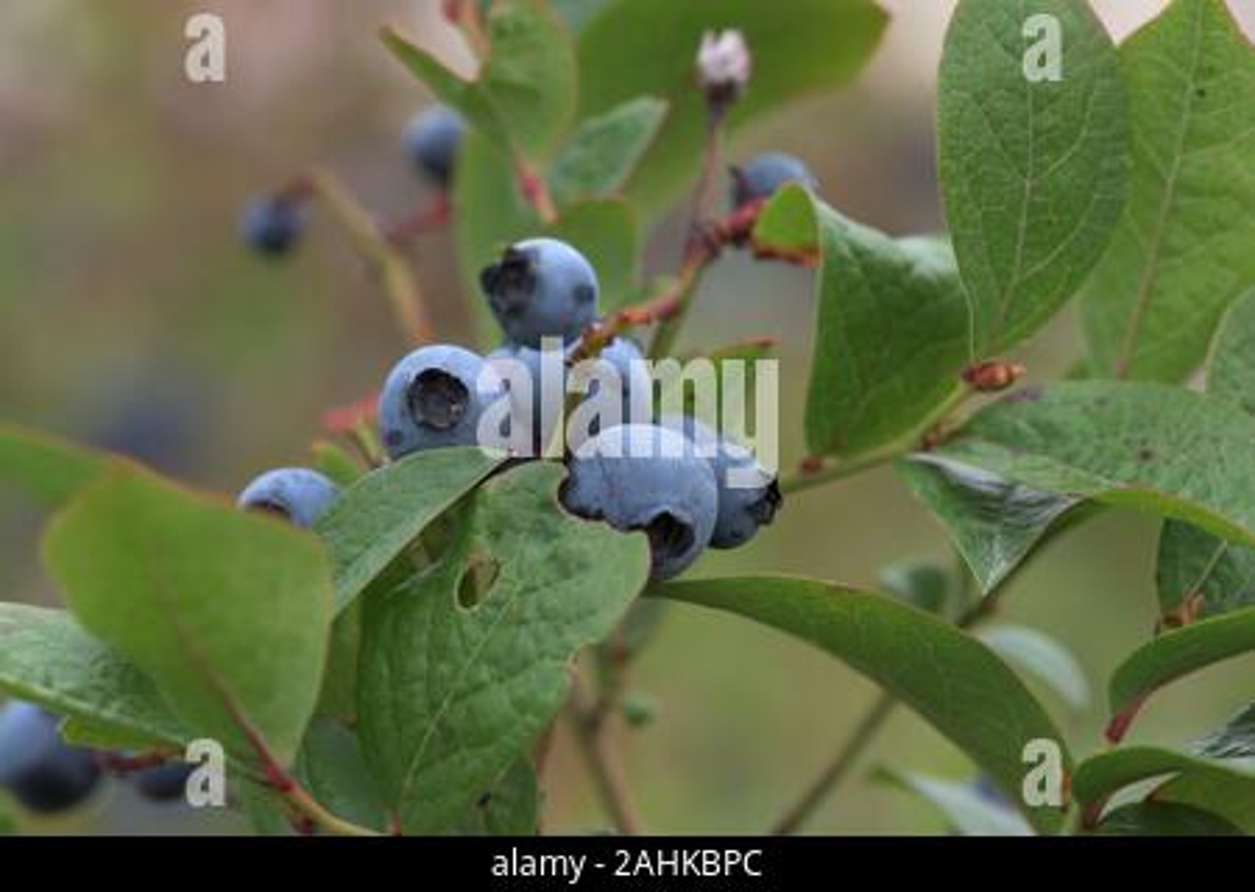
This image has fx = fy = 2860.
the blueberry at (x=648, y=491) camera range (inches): 9
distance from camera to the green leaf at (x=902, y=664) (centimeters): 25
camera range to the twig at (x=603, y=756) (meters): 0.32
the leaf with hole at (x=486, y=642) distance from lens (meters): 0.23
